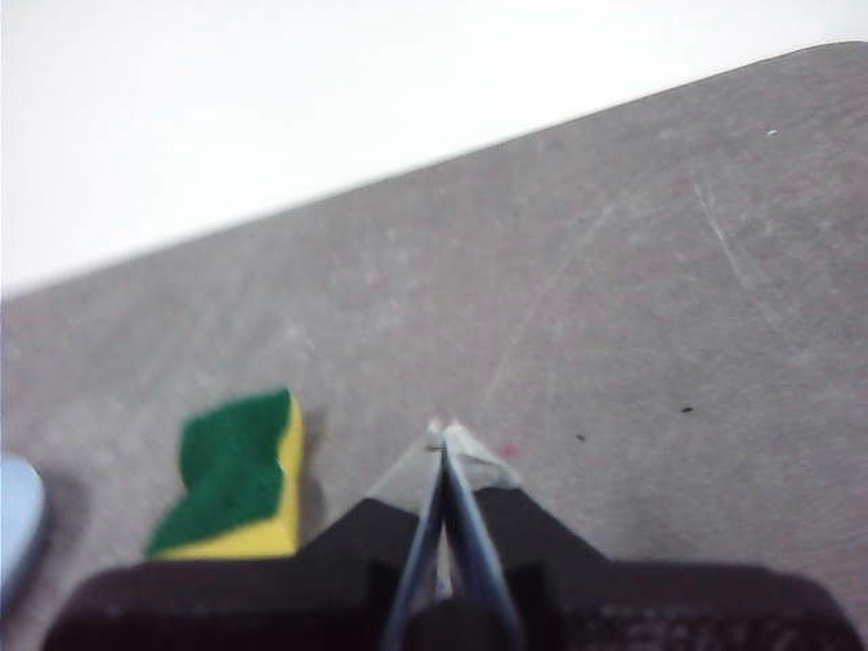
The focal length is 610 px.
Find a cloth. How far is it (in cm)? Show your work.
Location: (232, 474)
Edges: (179, 472), (300, 478)
Size in the image = √((300 − 179)² + (478 − 472)²) = 121 px
Actual size ≈ 6.3 cm
Distance = focal length × actual size / size in the image = 610 × 6.3 / 121 = 31.8 cm
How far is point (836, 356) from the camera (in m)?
0.299
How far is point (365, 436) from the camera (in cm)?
35.6
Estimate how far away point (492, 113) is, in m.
0.734
